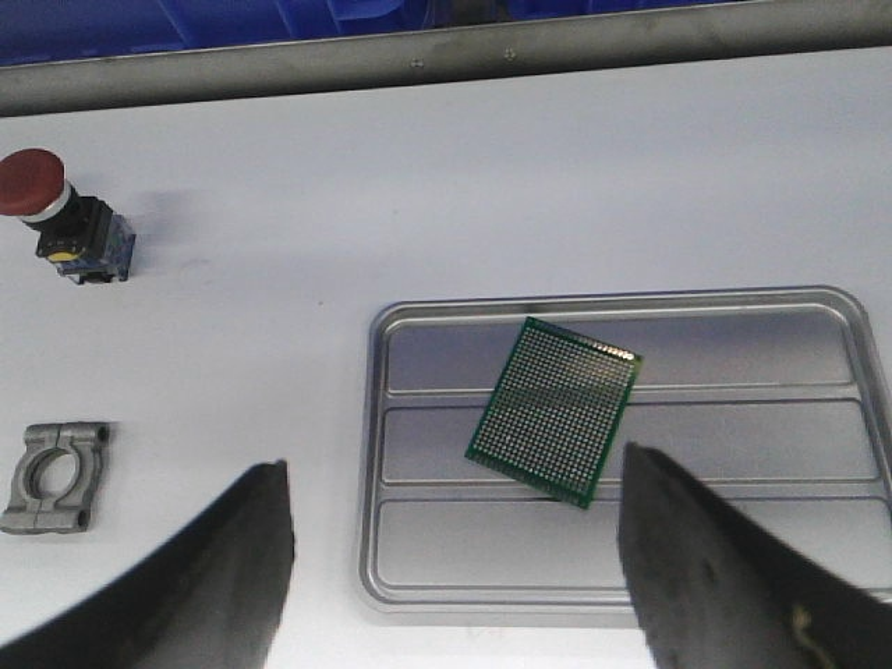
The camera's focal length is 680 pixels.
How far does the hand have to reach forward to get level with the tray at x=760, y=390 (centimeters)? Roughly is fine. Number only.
18
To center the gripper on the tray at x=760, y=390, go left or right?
right
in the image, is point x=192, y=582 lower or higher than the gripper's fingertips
lower
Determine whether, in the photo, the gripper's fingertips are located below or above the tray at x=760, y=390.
below
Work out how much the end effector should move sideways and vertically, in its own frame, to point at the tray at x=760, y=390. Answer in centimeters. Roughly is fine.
14 to the right, then 7 down
